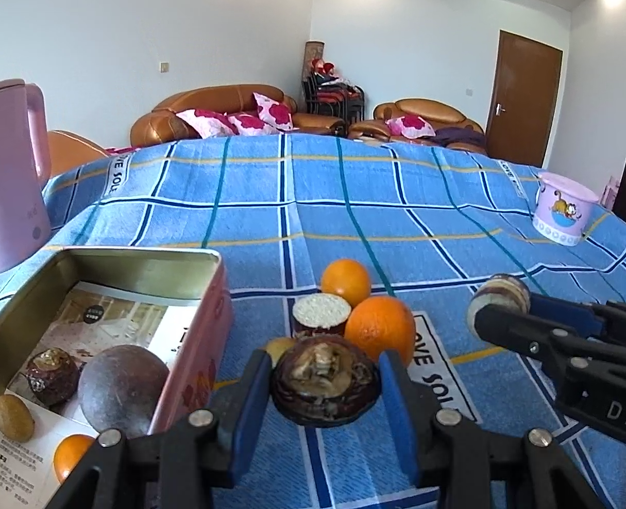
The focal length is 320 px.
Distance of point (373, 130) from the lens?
3.168 metres.
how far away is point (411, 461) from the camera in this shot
0.064 metres.
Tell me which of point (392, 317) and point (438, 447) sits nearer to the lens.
Point (438, 447).
